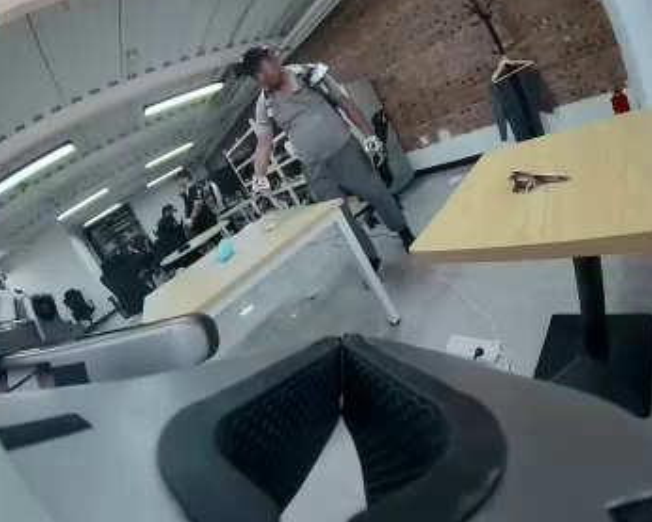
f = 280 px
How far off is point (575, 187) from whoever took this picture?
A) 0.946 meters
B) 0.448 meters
B
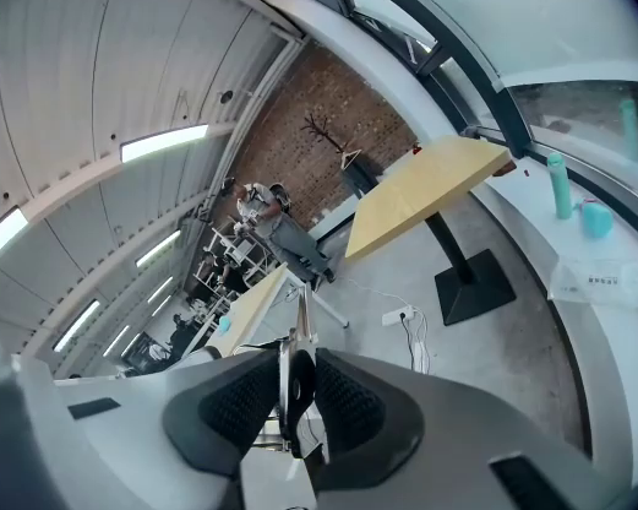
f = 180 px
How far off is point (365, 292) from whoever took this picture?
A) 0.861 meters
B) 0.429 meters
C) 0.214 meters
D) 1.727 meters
D
